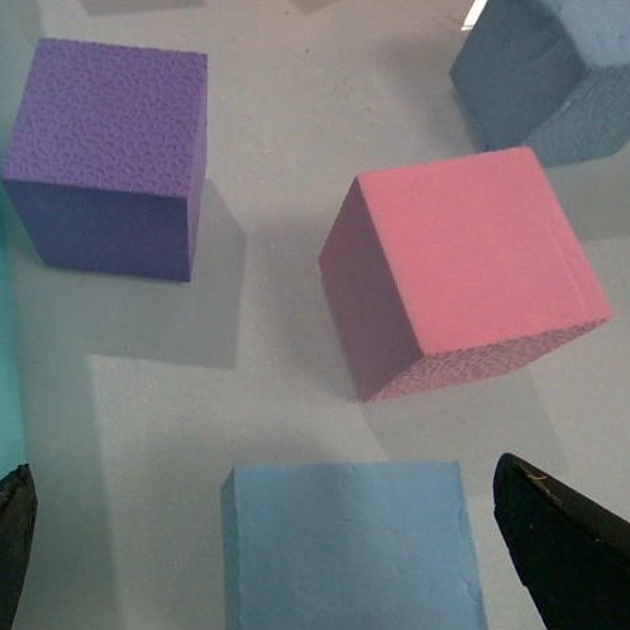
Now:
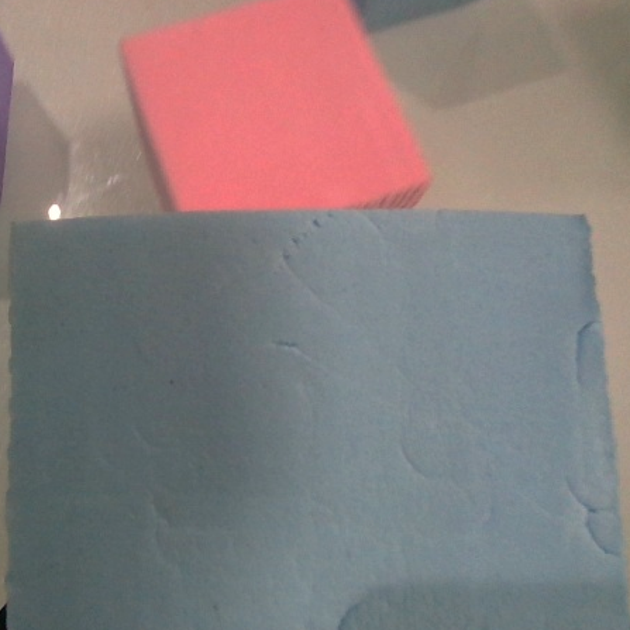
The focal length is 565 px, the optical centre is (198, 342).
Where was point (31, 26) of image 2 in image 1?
[217, 130]
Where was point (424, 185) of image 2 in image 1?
[604, 320]
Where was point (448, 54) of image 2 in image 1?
[571, 198]
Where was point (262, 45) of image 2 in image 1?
[474, 192]
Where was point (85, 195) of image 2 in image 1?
[259, 280]
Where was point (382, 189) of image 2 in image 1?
[573, 321]
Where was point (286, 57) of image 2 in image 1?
[494, 204]
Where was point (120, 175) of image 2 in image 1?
[290, 267]
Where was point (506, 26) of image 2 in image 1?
[619, 181]
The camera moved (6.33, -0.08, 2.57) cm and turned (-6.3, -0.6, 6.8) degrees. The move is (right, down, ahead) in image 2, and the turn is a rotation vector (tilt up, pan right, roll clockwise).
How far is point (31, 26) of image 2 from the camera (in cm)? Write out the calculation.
Same point in image 1: (217, 130)
Lens distortion: small
Corrected for the turn = (217, 130) rotated by (6.3, 0.6, -6.8) degrees = (194, 55)
Disparity in x = 194 − 31 = 163 px
Pixels from centre = 194 − 198 = -4 px
Depth = (focal length × move right − pixels from centre × move ahead) ÷ disparity = (565 × 6.33 − (-4) × 2.57) ÷ 163 = (3576.45 − (-10.28)) ÷ 163 = 3586.73 ÷ 163 = 22.0 cm
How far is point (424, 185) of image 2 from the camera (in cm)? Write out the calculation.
Same point in image 1: (604, 320)
Lens distortion: small
Corrected for the turn = (604, 320) rotated by (6.3, 0.6, -6.8) degrees = (610, 207)
Disparity in x = 610 − 424 = 186 px
Pixels from centre = 610 − 198 = 412 px
Depth = (focal length × move right − pixels from centre × move ahead) ÷ disparity = (565 × 6.33 − 412 × 2.57) ÷ 186 = (3576.45 − 1058.84) ÷ 186 = 2517.61 ÷ 186 = 13.5 cm
